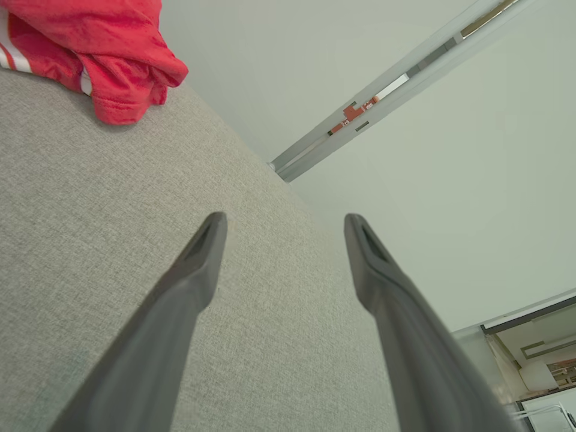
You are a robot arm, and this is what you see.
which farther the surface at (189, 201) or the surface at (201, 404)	the surface at (189, 201)
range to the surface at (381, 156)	75 centimeters
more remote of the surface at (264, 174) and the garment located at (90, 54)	the surface at (264, 174)
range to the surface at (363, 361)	35 centimeters
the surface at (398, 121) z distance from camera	70 centimeters
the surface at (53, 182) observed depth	18 centimeters
